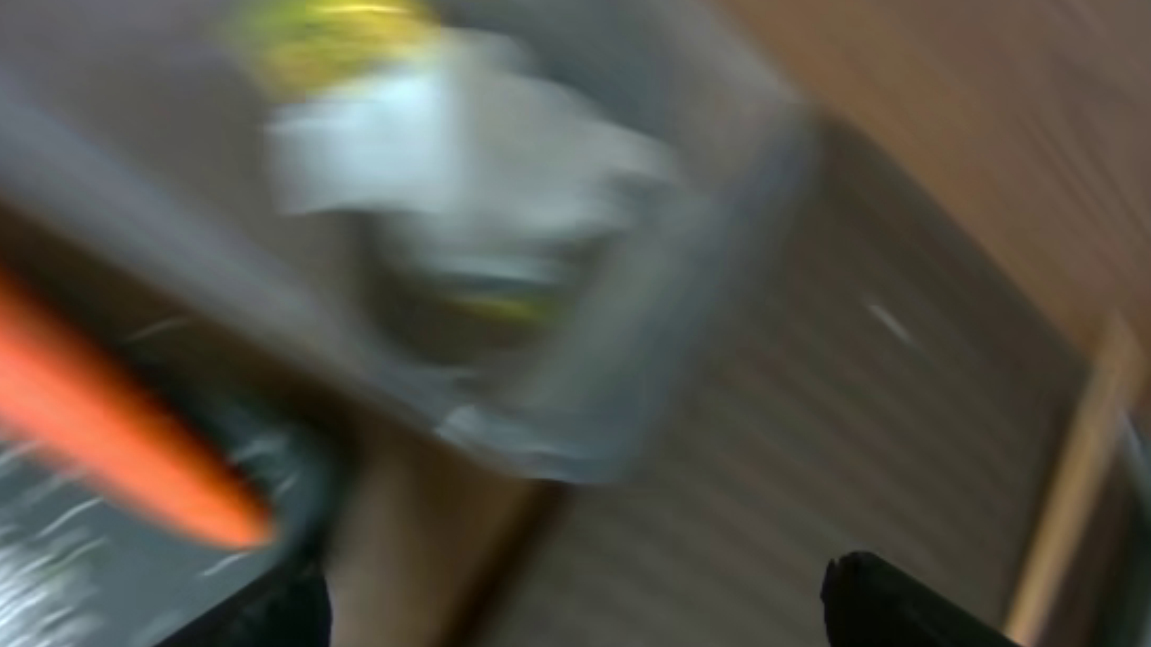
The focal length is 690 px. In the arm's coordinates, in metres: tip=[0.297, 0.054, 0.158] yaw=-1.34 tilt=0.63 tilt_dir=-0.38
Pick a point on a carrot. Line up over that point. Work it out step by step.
Carrot: at (11, 369)
Going straight down, the gripper lands at: (399, 459)
Gap right in the image ≈ -0.113 m
Gap up in the image ≈ 0.030 m
Image right, in the arm's axes = (cos(yaw), sin(yaw)) = (cos(-1.34), sin(-1.34)) = (0.229, -0.973)
Image up, in the arm's axes = (-sin(yaw), cos(yaw)) = (0.973, 0.229)
Move = gap right × image right + gap up × image up = -0.113 × (0.229, -0.973) + 0.030 × (0.973, 0.229) = (0.003, 0.117) m
Goal = tip + move = (0.297, 0.054) + (0.003, 0.117) = (0.300, 0.171) m
Distance to move = √(0.003² + 0.117²) = 0.117 m
Already lined up (within 0.02 m)? 0.117 ≥ 0.02, so no
